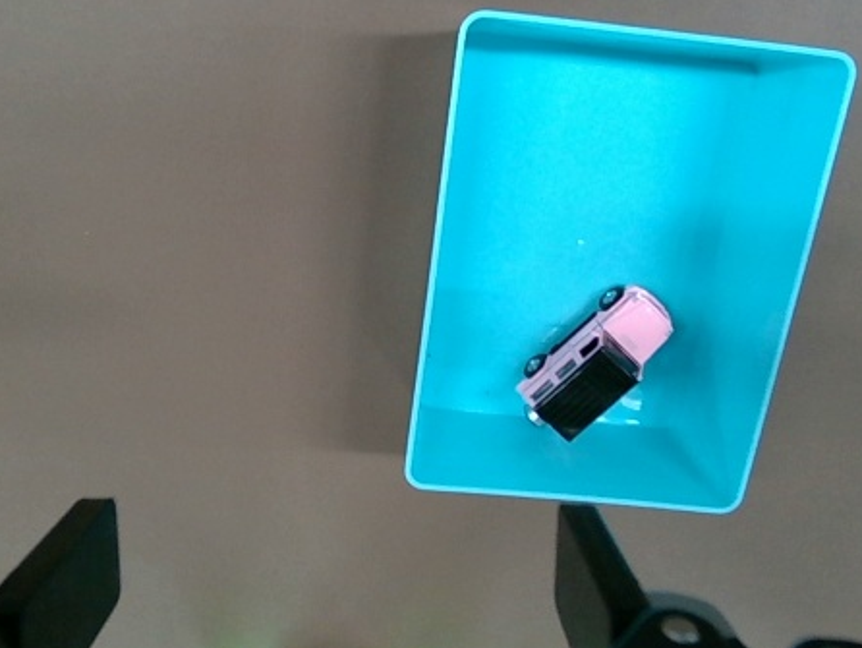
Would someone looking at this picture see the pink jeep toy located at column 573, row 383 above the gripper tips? yes
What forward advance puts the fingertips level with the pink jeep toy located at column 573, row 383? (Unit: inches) 14.5
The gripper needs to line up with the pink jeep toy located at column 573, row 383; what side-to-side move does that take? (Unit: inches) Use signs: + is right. 5.6
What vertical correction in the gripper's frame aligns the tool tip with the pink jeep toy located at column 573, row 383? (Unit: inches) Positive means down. 3.3
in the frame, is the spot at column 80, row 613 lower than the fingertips yes
